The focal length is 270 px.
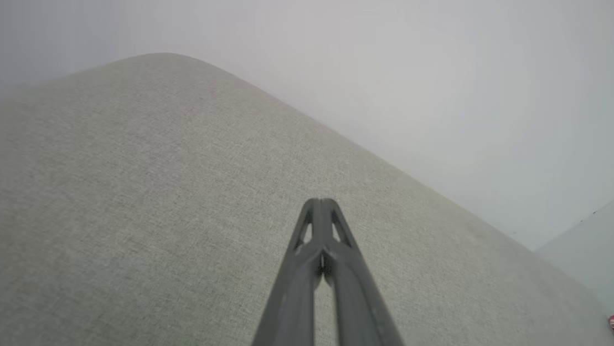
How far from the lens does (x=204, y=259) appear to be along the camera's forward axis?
0.653ft

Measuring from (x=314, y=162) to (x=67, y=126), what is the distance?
0.778 feet

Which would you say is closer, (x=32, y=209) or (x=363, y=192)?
(x=32, y=209)

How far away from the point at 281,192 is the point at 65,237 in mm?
164

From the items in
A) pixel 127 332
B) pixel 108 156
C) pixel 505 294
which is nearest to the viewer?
pixel 127 332

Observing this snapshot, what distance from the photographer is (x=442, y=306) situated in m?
0.257

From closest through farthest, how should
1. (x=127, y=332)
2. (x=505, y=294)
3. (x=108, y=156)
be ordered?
(x=127, y=332), (x=108, y=156), (x=505, y=294)

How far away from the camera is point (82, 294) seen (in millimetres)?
156

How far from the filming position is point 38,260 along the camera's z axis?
0.154 metres

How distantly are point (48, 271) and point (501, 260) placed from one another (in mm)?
460

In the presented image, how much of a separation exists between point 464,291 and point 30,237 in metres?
0.365

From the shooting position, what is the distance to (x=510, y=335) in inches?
10.41

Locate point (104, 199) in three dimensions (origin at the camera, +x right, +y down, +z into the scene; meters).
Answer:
(-0.143, 0.019, 0.195)

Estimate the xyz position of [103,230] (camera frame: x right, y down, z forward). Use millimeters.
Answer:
(-134, 38, 181)

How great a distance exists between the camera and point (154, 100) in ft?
0.979

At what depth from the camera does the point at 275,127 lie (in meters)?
0.361

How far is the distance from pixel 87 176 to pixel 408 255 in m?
0.294

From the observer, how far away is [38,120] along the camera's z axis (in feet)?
0.722

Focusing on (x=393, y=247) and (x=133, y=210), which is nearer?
(x=133, y=210)

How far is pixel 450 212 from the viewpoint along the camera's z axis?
38.7 centimetres

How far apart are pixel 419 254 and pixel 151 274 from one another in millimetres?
254

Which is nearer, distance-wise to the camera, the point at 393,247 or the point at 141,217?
the point at 141,217

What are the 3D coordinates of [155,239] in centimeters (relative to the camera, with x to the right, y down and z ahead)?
(-10.6, 4.6, 19.3)
